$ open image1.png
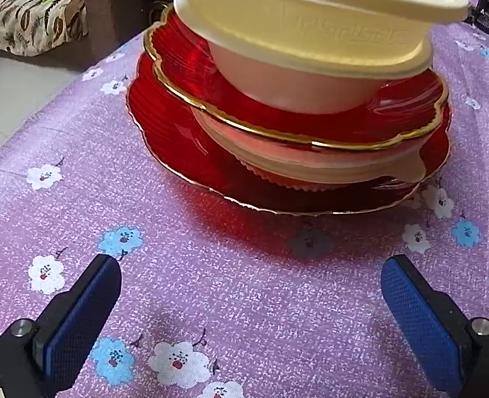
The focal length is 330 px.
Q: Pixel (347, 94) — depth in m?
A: 0.130 m.
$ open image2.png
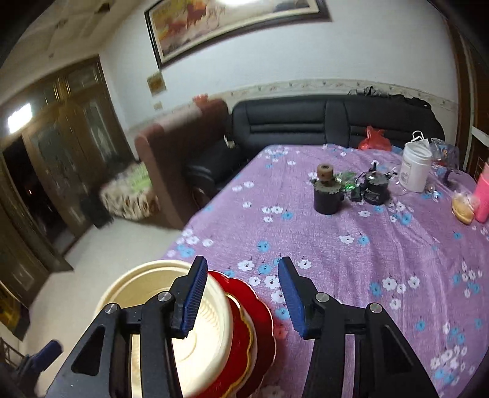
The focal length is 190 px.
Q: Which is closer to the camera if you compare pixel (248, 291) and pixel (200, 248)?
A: Pixel (248, 291).
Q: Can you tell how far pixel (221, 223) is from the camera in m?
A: 0.404 m.
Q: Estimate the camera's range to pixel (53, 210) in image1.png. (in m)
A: 0.177 m.
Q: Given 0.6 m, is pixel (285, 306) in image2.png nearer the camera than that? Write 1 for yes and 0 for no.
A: 1
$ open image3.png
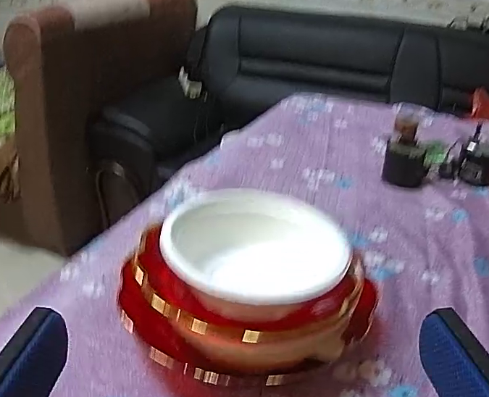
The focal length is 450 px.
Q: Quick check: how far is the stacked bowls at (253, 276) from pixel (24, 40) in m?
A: 1.270 m.
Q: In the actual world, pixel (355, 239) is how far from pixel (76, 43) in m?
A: 1.237 m.
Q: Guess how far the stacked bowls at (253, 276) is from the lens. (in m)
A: 0.345 m.
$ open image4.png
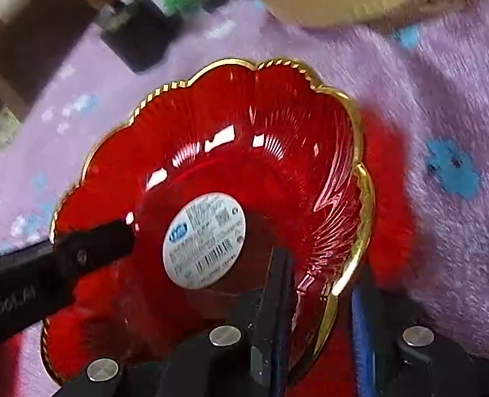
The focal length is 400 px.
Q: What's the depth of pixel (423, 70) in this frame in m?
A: 0.156 m.
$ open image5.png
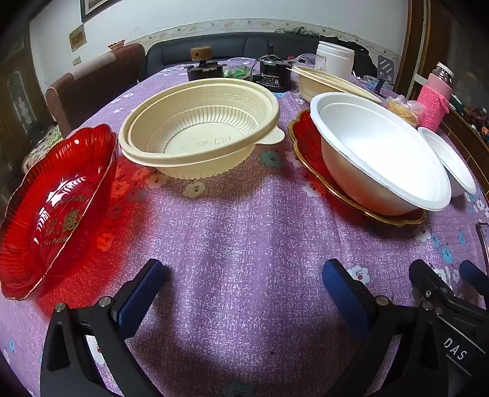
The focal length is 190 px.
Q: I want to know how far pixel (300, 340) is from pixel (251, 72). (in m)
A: 0.392 m.
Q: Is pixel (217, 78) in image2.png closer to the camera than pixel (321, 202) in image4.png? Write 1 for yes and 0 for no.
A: 0
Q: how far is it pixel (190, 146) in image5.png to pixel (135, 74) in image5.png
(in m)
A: 1.661 m.
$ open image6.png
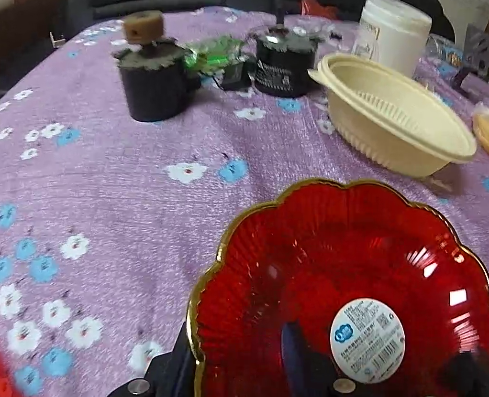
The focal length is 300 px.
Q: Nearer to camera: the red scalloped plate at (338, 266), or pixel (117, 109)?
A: The red scalloped plate at (338, 266).
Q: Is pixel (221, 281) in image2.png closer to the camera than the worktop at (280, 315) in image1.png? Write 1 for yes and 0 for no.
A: 0
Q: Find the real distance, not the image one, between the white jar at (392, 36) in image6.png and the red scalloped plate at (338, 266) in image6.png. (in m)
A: 0.284 m.
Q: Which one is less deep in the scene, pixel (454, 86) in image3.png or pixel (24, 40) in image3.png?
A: Pixel (24, 40) in image3.png.
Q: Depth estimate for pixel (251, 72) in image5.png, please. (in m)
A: 0.293 m.
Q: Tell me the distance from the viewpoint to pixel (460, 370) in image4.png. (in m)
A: 0.064 m.
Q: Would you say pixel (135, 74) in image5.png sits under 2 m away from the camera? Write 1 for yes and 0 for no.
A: 1
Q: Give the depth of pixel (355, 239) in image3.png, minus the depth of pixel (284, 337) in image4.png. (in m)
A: 0.400 m.
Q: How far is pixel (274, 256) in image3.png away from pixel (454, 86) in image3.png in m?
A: 1.472 m.
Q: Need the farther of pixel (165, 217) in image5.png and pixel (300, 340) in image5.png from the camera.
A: Pixel (165, 217) in image5.png.
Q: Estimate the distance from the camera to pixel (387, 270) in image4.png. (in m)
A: 0.129 m.
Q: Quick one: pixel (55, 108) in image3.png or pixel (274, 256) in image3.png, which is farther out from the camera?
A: Pixel (55, 108) in image3.png.
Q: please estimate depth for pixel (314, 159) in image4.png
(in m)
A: 0.149 m.
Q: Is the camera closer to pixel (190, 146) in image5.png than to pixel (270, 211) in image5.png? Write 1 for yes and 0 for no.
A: 0
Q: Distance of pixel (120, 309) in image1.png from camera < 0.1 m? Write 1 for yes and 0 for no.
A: 0
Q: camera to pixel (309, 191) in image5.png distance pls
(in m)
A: 0.153 m.
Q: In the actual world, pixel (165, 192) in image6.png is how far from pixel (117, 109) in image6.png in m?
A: 0.130 m.
